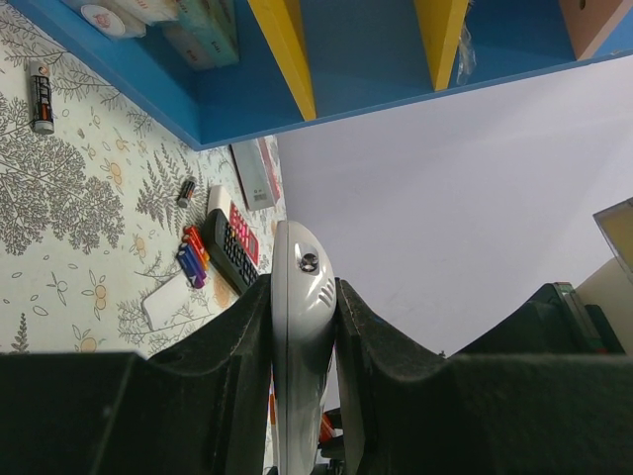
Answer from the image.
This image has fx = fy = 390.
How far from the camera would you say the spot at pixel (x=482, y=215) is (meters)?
0.799 m
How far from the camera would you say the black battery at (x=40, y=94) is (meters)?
0.225 m
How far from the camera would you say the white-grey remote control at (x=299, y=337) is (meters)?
0.105 m
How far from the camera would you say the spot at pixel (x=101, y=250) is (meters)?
0.264 m
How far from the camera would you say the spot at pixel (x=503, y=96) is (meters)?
0.817 m
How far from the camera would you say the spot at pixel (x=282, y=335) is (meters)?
0.105 m
